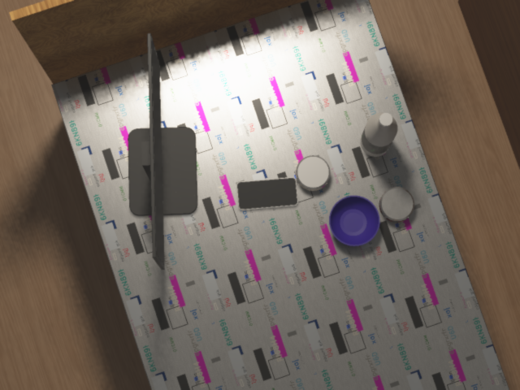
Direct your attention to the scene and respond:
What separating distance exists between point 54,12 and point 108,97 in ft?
1.362

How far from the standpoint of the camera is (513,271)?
14.035 feet

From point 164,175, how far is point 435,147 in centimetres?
101.9

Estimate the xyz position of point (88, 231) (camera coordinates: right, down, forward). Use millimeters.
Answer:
(-501, 108, 4290)

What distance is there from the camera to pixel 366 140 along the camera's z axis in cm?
354.8

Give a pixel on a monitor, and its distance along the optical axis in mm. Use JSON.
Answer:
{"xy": [165, 165], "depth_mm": 3652}

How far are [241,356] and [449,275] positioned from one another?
54.9 cm

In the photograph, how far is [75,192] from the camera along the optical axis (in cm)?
430.6

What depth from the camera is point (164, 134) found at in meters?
3.662

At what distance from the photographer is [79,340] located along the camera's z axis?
424.7cm

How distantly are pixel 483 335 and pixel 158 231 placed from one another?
2.827 feet

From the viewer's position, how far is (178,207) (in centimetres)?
363.8

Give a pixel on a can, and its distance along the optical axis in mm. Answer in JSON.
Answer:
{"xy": [396, 204], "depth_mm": 3615}

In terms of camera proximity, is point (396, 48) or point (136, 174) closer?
point (136, 174)

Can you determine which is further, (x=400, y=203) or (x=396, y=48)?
(x=396, y=48)

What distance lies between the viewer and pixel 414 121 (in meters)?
4.337

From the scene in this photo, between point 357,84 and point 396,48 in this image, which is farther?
point 396,48

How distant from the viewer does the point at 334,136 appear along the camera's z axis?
367.3 cm

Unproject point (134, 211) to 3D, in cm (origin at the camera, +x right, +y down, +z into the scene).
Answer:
(-31.0, 4.1, 363.6)
